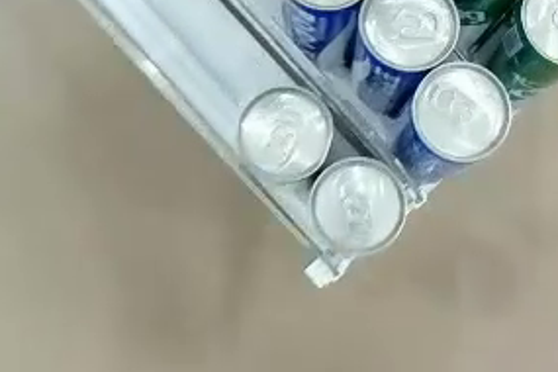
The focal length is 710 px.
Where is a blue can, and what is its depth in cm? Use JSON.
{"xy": [408, 20], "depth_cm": 35.2}
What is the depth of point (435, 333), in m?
0.496
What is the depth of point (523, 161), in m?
0.492
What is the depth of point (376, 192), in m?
0.370
